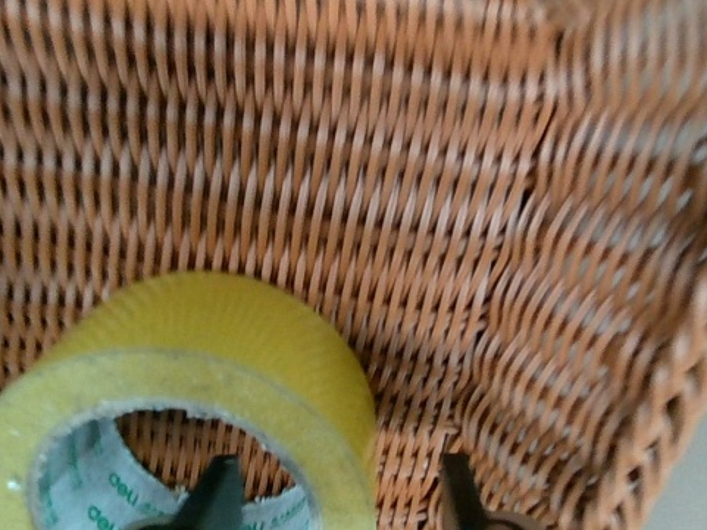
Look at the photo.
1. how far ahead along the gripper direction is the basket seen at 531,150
approx. 0.8 cm
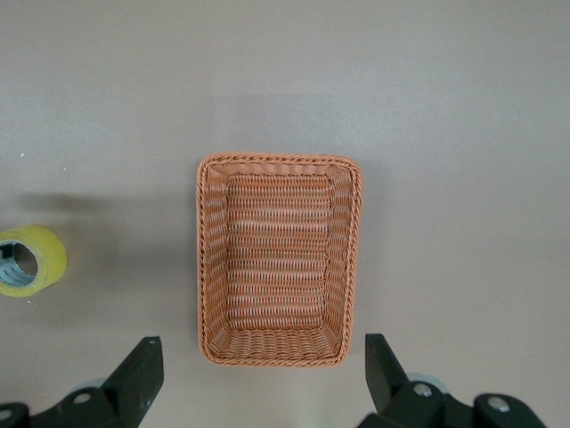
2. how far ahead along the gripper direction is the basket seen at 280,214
approx. 41.6 cm
